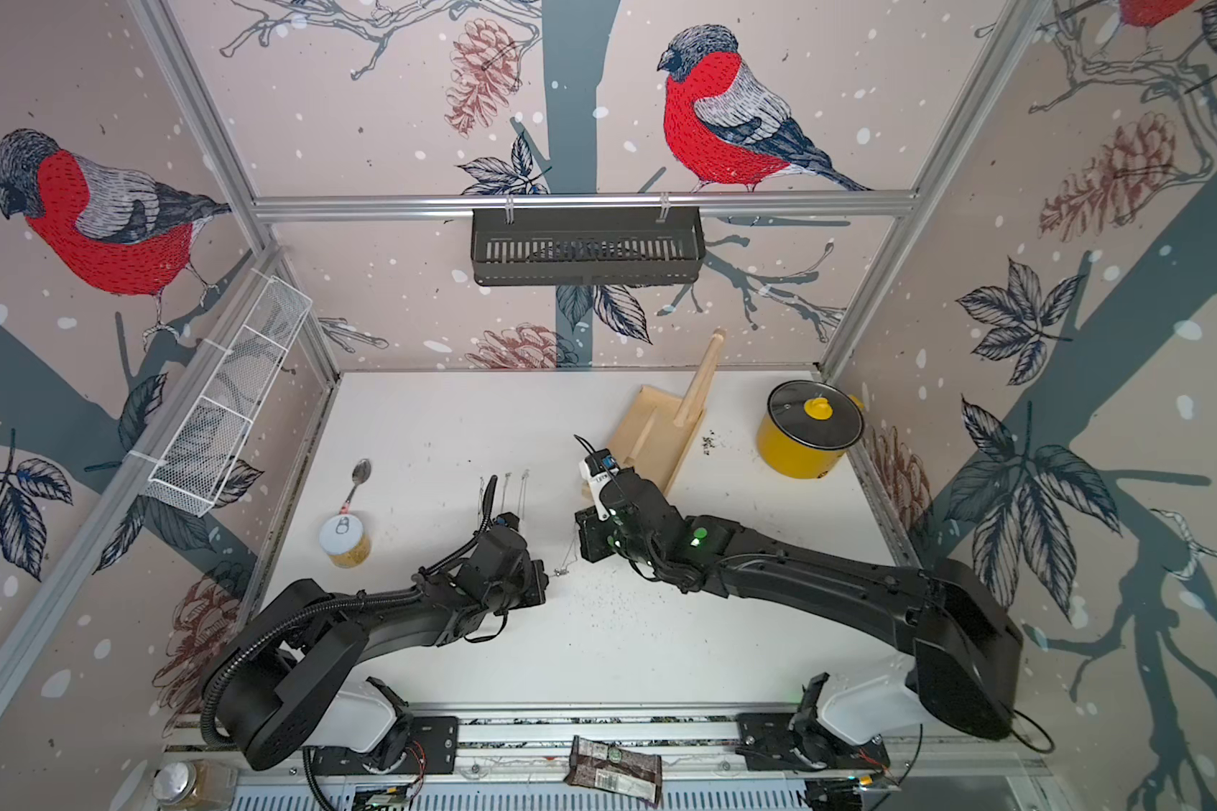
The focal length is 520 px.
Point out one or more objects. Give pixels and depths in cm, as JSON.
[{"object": "yellow pot with black lid", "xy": [808, 426], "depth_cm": 96.9}, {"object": "glass jar with metal lid", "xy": [187, 785], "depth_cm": 63.0}, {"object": "metal spoon", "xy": [361, 470], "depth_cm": 103.7}, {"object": "small electronics board", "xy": [391, 802], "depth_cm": 71.2}, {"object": "black hanging wire basket", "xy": [550, 246], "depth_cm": 107.6}, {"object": "dark snack wrapper packet", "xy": [609, 766], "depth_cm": 71.7}]
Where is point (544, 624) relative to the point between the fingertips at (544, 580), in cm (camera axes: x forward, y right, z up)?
-3.1, 0.0, -6.3
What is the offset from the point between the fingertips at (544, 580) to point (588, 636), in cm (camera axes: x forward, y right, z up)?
-4.5, 7.2, -7.7
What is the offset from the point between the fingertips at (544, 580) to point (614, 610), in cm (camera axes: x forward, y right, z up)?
-2.2, 11.7, -4.4
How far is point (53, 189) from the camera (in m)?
0.604
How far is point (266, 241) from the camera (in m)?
0.970
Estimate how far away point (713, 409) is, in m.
1.160
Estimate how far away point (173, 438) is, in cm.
69.0
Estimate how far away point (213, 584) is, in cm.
86.8
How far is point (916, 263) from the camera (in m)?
1.006
